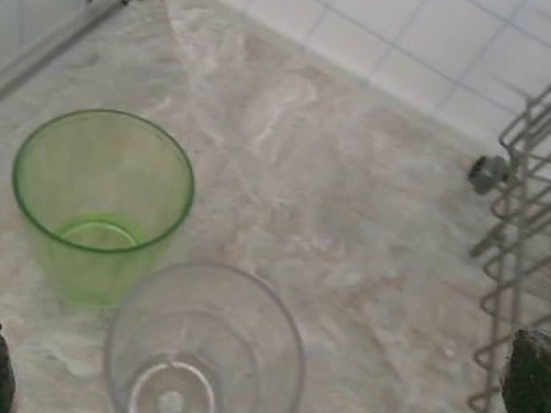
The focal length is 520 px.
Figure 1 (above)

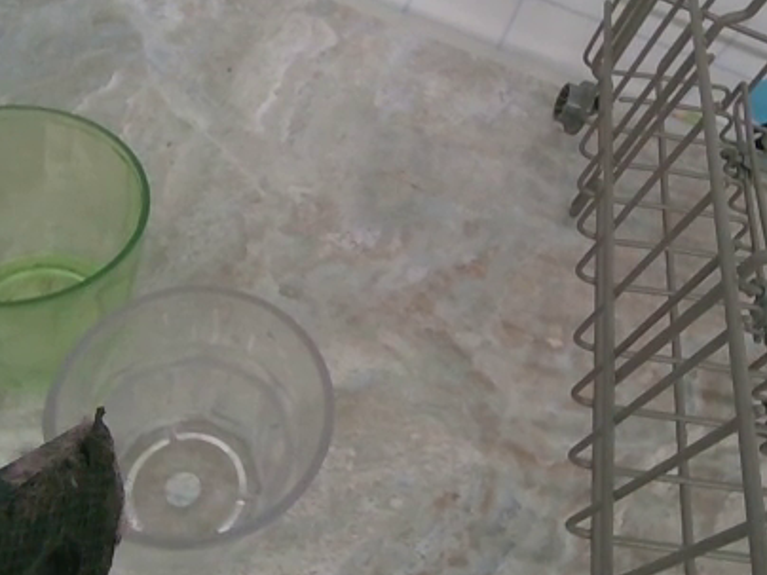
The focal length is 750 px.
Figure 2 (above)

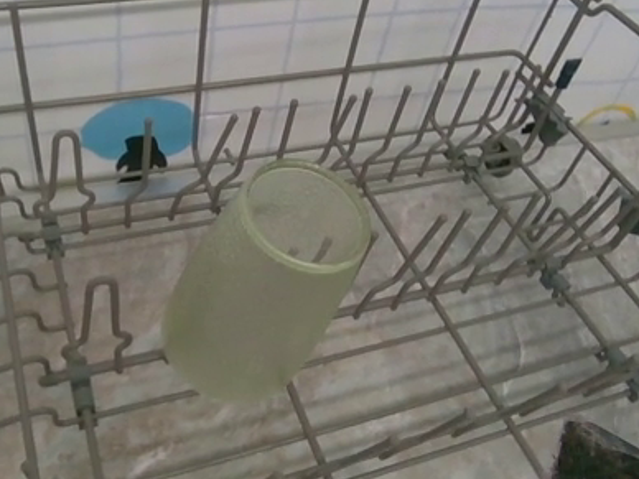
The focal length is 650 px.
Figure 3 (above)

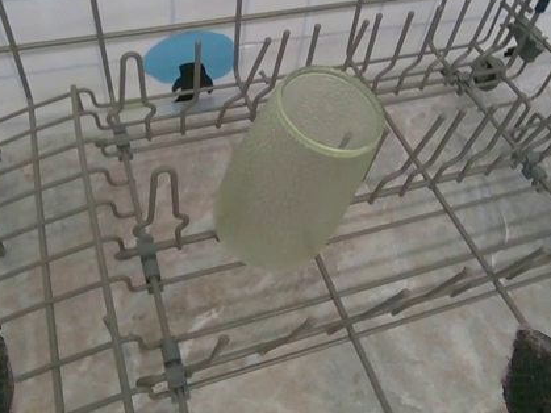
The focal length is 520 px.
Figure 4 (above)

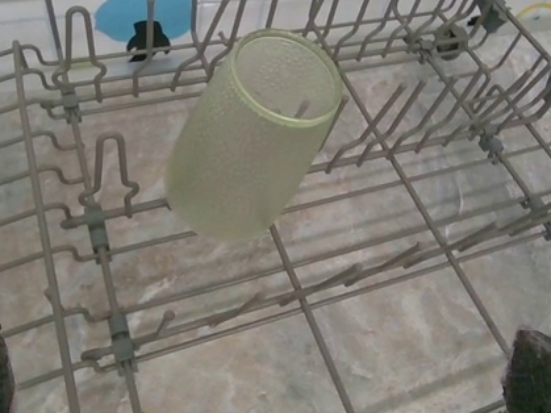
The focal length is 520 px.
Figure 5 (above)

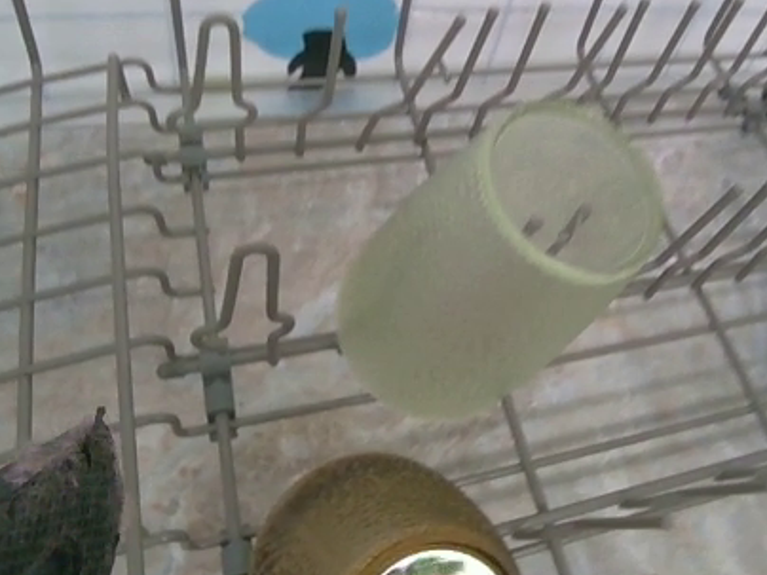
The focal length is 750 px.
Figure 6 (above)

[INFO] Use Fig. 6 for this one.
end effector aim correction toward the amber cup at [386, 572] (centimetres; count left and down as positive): (+2, +8)
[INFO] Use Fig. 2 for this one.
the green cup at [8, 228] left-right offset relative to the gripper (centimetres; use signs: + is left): +19
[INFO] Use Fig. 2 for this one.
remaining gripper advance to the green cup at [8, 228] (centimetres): 20
